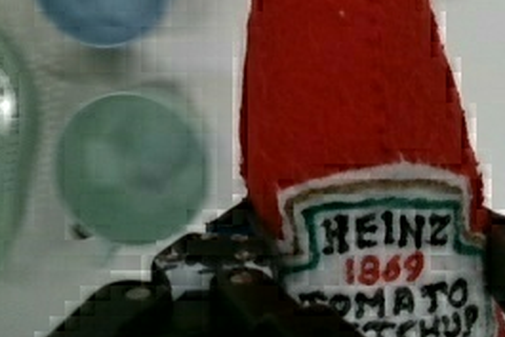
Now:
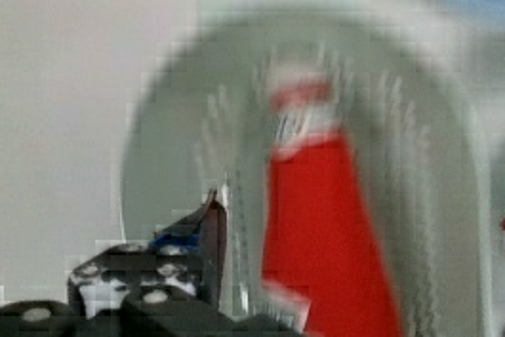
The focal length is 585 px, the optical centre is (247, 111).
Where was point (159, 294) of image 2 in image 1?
on the gripper
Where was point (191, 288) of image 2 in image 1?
on the gripper
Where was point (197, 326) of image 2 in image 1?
on the gripper
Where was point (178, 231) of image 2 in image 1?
on the gripper
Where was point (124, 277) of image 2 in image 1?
on the gripper
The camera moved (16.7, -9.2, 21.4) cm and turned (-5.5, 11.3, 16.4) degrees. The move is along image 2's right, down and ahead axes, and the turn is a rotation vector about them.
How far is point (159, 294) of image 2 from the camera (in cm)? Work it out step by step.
Same point in image 1: it moves with the camera, so can't triangulate
Depth by eye ≈ 10.3 cm
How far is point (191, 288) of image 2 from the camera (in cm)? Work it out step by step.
Same point in image 1: it moves with the camera, so can't triangulate
Depth by eye ≈ 11.0 cm
